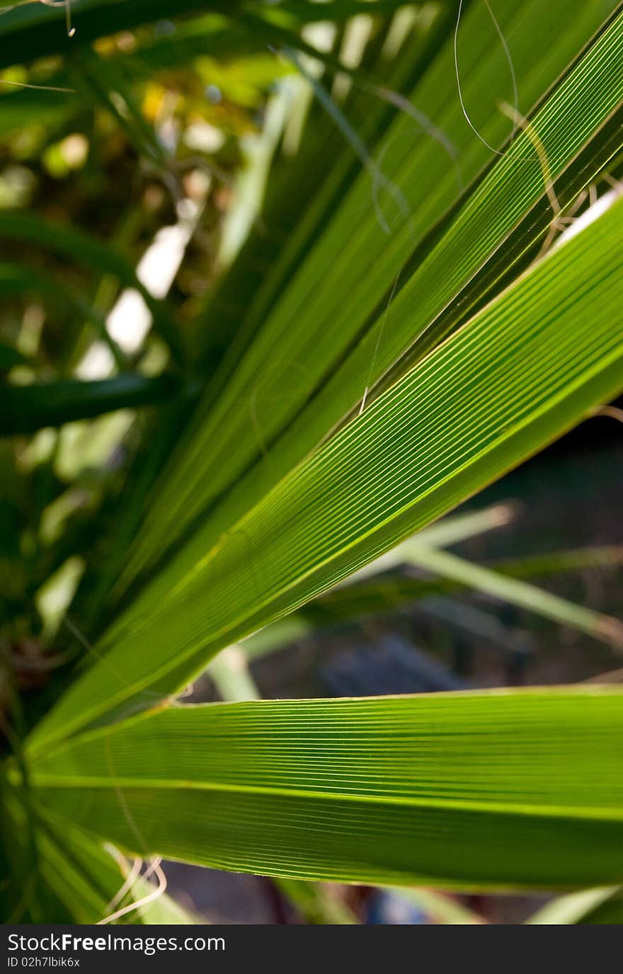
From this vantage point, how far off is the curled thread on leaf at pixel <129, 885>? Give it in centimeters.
22.3 centimeters
